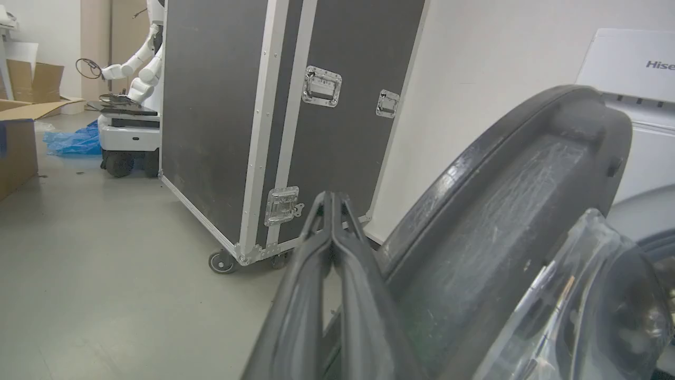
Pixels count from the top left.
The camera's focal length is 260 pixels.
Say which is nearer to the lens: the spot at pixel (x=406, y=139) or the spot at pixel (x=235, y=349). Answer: spot at pixel (x=235, y=349)
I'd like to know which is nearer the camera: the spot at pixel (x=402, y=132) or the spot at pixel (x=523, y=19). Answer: spot at pixel (x=523, y=19)
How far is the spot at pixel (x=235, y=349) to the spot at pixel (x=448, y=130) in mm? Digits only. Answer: 1057
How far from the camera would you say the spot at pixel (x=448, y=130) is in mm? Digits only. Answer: 1045
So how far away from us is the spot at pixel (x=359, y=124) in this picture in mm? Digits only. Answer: 983
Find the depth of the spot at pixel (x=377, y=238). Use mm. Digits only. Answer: 1325
